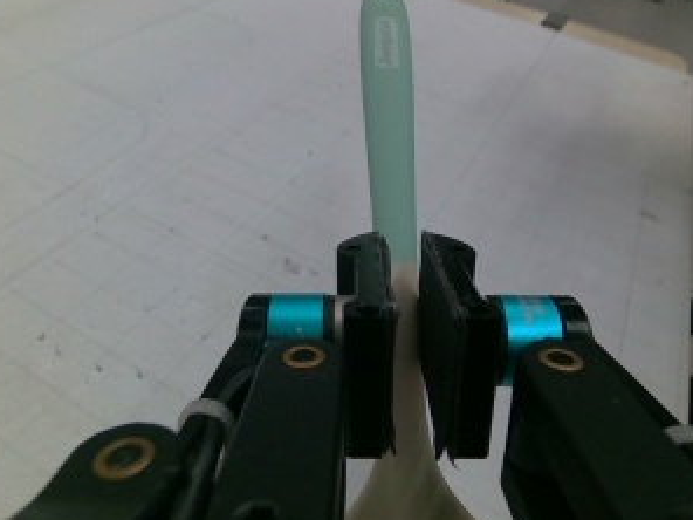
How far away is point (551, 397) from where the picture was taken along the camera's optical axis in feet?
0.206

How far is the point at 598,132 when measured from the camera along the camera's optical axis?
334 millimetres

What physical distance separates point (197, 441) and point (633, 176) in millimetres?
312

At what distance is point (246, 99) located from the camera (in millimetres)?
308

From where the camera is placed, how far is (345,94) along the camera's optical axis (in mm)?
325

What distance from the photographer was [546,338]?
7.7 cm

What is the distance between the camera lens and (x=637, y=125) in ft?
1.141

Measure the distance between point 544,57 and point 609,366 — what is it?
1.326 ft

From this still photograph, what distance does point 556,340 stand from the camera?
7.6 centimetres

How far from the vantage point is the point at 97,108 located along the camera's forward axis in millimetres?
283

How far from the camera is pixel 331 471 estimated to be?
5.2 centimetres

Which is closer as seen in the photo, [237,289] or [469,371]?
[469,371]

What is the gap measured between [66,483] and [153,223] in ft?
0.613

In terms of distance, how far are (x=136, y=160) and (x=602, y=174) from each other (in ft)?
0.857

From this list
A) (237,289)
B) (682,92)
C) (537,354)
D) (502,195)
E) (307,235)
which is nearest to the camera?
(537,354)

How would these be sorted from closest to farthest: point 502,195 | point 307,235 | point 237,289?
point 237,289, point 307,235, point 502,195

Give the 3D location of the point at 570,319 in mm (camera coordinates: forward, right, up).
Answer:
(80, 35, -9)

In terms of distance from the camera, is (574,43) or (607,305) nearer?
(607,305)

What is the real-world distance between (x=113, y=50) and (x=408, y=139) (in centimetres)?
29.9

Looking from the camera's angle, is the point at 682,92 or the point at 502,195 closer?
the point at 502,195

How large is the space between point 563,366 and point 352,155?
223 mm

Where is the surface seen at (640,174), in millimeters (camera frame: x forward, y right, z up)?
(303, 178, 52)

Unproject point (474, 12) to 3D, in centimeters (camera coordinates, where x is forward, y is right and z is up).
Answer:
(46.0, 11.7, 22.6)
